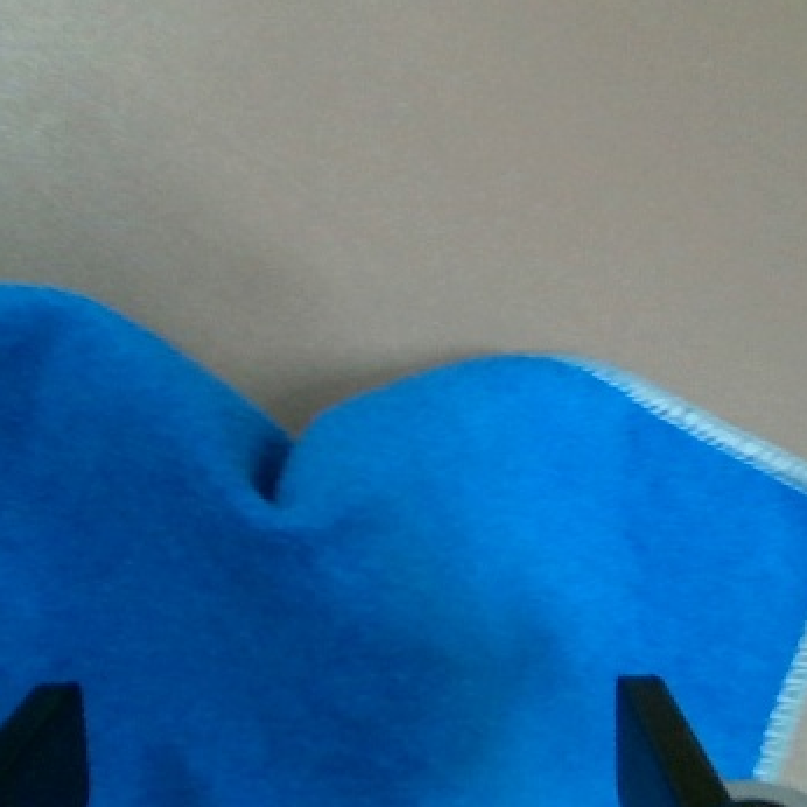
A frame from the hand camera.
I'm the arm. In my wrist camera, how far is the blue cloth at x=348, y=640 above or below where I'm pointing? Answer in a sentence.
The gripper's vertical error to the blue cloth at x=348, y=640, expressed in its own frame, is 11 mm up.

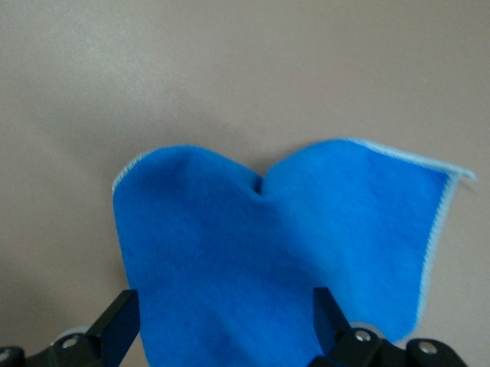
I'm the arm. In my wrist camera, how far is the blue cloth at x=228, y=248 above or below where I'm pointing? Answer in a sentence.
The gripper's vertical error to the blue cloth at x=228, y=248, expressed in its own frame, is 16 mm up.

